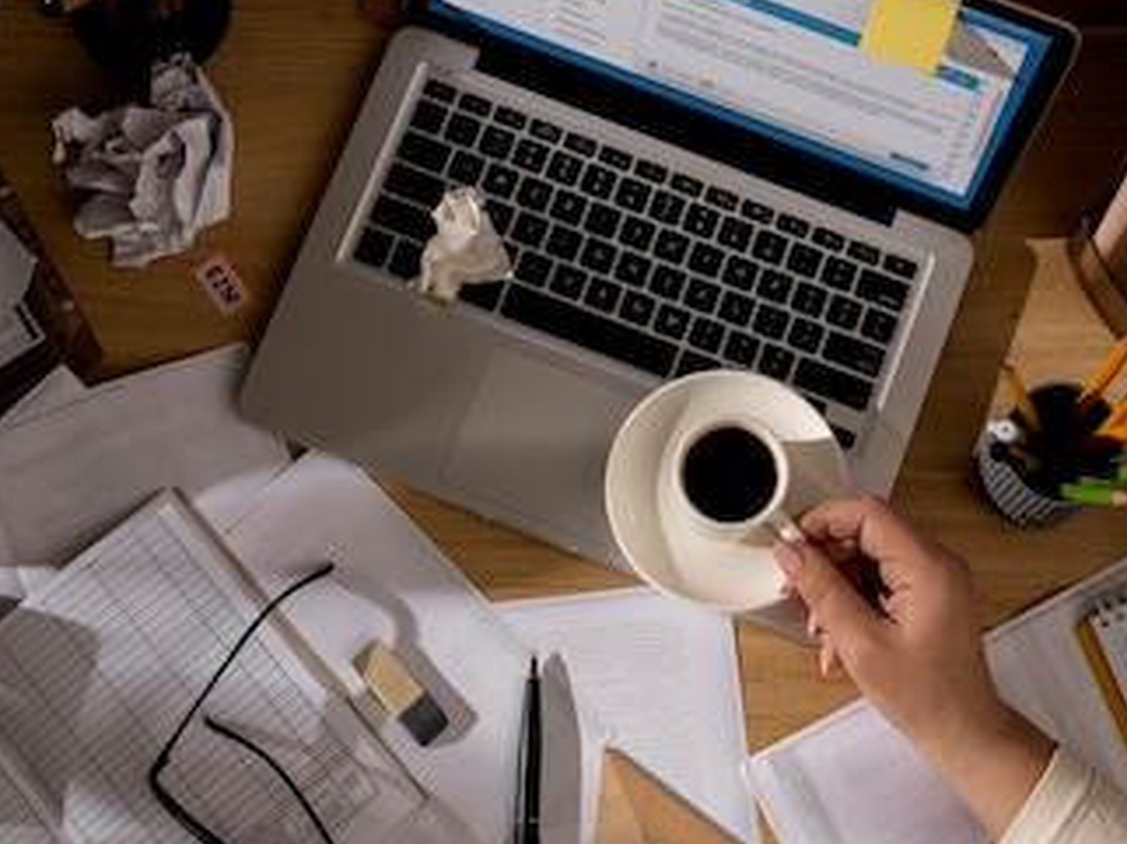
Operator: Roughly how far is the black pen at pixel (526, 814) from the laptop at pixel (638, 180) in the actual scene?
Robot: They're about 0.28 metres apart.
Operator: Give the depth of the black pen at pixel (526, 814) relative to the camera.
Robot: The depth is 1.35 metres.
